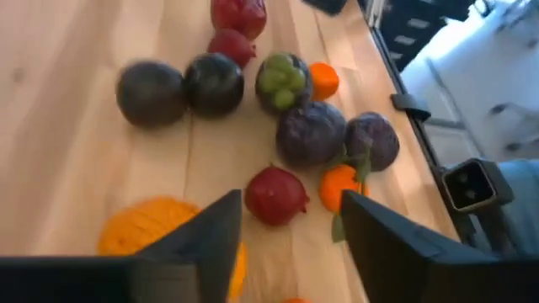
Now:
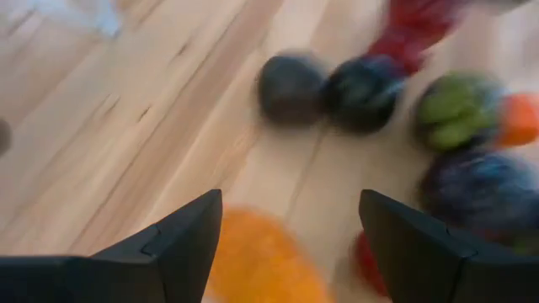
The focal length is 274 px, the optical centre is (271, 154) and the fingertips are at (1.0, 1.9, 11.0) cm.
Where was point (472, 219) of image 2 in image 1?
[309, 151]
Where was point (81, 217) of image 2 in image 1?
out of view
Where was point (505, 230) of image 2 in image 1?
[328, 151]
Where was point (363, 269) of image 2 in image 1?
[254, 212]
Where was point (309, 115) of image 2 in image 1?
[176, 111]
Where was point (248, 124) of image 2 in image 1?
[121, 134]
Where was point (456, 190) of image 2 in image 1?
[295, 135]
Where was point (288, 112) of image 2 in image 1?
[156, 114]
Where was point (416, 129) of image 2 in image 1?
[261, 100]
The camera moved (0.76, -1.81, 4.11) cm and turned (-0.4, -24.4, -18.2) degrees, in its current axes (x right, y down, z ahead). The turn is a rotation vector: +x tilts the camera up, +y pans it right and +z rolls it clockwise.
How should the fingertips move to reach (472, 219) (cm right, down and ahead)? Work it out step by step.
In image 1: (309, 151)
Lens distortion: small
With the camera's turn undone = (309, 151) rotated by (0.4, 24.4, 18.2) degrees = (441, 183)
Disparity in y = 183 - 219 = -36 px
Pixels from centre = 183 - 154 = 29 px
Depth = (focal length × move down - pixels from centre × move ahead) / disparity = (274 × (-1.81) - 29 × 4.11) / (-36) = (-495.94 - 119.19) / (-36) = -615.13 / (-36) = 17.1 cm
Right of the camera ≈ 12.7 cm
Down from the camera ≈ 4.1 cm
Offset = (right, down, depth) - fingertips = (12.7, 4.1, 17.1) - (1.0, 1.9, 11.0) = (11.7, 2.2, 6.1) cm
Would the fingertips close on that exact spot? no
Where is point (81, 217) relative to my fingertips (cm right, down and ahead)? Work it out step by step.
In image 1: out of view, so can't triangulate
Depth by eye ≈ 18.6 cm
Right of the camera ≈ -13.1 cm
Down from the camera ≈ 4.4 cm
Offset = (right, down, depth) - fingertips = (-13.1, 4.4, 18.6) - (1.0, 1.9, 11.0) = (-14.1, 2.5, 7.6) cm
Would the fingertips close on that exact spot? no
